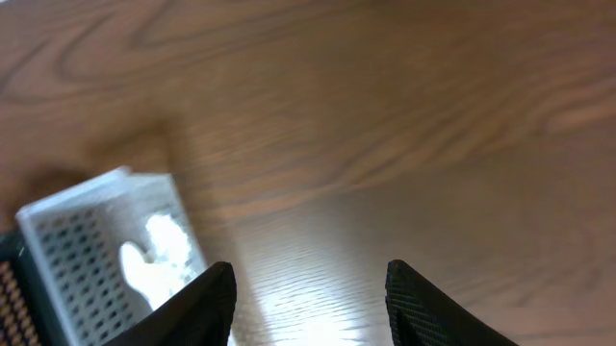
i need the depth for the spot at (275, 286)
37.5 cm
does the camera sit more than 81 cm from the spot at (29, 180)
No
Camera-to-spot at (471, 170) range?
34.4 cm
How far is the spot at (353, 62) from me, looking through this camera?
35.0 cm
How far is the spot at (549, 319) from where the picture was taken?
34.4 cm
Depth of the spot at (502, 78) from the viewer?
33.5 cm
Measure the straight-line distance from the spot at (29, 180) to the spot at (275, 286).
34.6 cm
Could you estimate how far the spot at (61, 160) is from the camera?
39.3 cm
